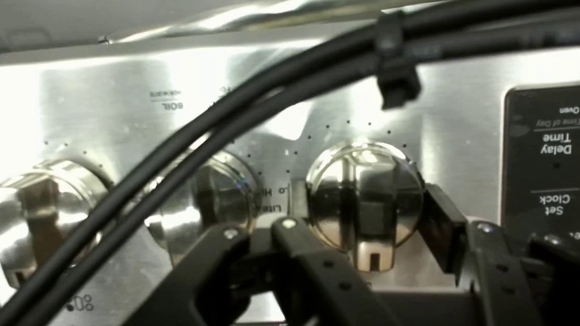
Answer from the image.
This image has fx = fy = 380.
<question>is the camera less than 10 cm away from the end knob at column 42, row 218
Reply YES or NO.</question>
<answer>NO</answer>
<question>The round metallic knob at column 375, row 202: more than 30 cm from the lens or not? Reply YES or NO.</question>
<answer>NO</answer>
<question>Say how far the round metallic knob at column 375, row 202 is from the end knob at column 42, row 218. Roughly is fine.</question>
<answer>It's about 14 cm.</answer>
